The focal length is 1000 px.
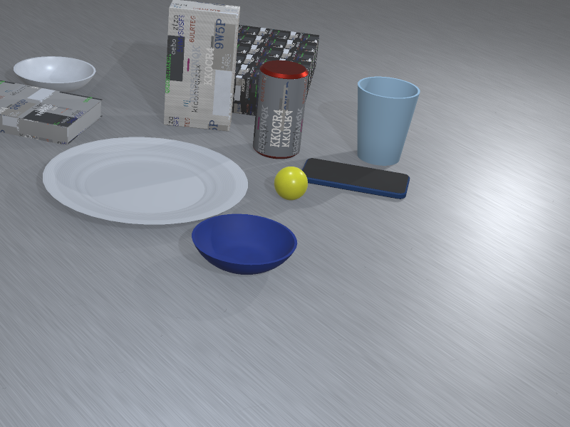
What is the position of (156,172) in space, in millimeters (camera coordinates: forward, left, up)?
(1285, 165, 53)

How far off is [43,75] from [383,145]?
21.90 inches

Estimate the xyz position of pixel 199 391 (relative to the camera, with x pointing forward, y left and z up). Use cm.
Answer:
(89.4, 7.6, -16.0)

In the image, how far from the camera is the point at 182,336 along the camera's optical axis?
0.968 meters

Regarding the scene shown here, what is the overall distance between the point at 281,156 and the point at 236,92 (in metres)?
0.177

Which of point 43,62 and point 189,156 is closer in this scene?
point 189,156

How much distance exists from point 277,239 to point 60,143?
384mm

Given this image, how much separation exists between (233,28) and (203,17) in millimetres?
43

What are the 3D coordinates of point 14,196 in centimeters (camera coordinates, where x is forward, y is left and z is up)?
(119.7, 32.4, 2.1)

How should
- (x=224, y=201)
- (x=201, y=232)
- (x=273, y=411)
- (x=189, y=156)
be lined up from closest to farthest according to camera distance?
1. (x=273, y=411)
2. (x=201, y=232)
3. (x=224, y=201)
4. (x=189, y=156)

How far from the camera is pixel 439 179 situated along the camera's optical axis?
4.467 ft

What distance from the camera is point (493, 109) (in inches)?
64.38

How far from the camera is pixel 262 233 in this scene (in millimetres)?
1140

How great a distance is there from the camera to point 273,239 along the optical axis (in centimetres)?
113.1

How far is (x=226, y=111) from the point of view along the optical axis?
142.7 centimetres

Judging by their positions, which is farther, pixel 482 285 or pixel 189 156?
pixel 189 156

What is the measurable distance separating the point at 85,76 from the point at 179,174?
35.0 cm

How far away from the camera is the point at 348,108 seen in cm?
157.3

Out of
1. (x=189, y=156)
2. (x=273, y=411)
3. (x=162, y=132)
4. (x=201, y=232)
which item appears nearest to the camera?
(x=273, y=411)

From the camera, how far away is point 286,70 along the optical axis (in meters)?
1.329

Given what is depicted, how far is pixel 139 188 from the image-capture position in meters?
1.239

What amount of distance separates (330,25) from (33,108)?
2.558 feet
